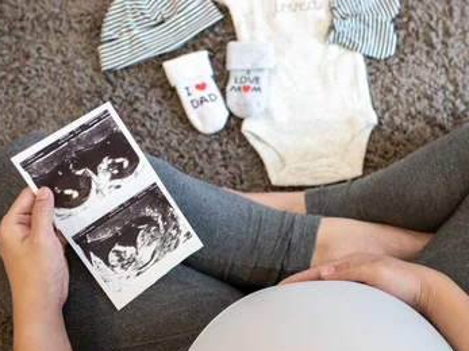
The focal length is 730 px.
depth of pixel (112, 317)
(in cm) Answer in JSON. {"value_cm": 73.0}
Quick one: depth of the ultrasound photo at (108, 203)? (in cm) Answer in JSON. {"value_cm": 75.9}
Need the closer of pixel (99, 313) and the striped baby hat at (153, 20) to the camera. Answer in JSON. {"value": "pixel (99, 313)"}
